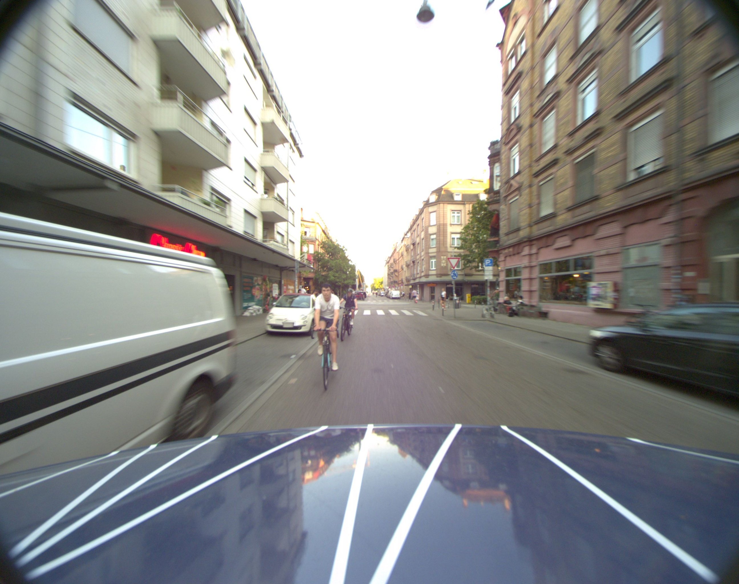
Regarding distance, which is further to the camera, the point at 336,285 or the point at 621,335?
the point at 336,285

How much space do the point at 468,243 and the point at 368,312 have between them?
1597 centimetres

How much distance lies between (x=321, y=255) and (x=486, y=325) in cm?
4151

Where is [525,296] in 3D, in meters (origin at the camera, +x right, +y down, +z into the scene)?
(9.03, 0.13, 15.18)

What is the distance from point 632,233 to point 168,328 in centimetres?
1327

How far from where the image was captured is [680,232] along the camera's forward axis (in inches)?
302

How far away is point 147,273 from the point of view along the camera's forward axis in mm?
2293

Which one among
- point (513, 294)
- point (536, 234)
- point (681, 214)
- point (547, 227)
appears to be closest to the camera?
point (681, 214)

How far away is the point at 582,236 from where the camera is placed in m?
11.2

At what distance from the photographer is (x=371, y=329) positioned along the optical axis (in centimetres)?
1155

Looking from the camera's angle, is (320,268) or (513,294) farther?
(320,268)

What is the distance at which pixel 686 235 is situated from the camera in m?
7.50

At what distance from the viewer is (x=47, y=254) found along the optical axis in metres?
1.59

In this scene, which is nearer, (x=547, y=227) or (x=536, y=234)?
(x=547, y=227)

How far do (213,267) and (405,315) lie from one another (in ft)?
38.9

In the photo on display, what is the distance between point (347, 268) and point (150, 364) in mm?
43671

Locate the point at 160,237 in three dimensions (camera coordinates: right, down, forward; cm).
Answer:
(-705, -192, 868)

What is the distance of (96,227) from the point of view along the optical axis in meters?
6.75

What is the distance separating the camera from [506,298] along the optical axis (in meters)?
16.2

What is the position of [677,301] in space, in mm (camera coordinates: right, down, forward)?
(9061, 198, 7675)

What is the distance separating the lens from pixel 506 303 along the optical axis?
16.2 metres

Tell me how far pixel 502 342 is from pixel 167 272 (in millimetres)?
9204

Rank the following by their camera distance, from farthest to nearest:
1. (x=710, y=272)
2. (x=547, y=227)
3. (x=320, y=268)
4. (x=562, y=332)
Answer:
(x=320, y=268)
(x=547, y=227)
(x=562, y=332)
(x=710, y=272)
